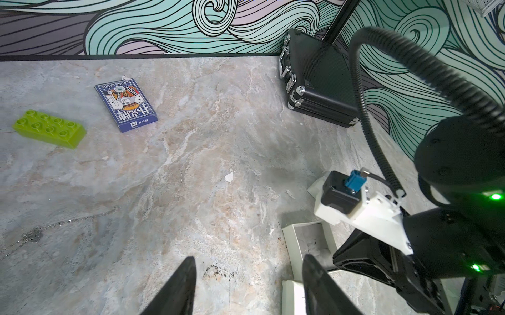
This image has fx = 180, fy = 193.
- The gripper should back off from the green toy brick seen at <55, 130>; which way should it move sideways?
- Right
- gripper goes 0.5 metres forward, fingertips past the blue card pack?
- Yep
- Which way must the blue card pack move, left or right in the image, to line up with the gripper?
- Right
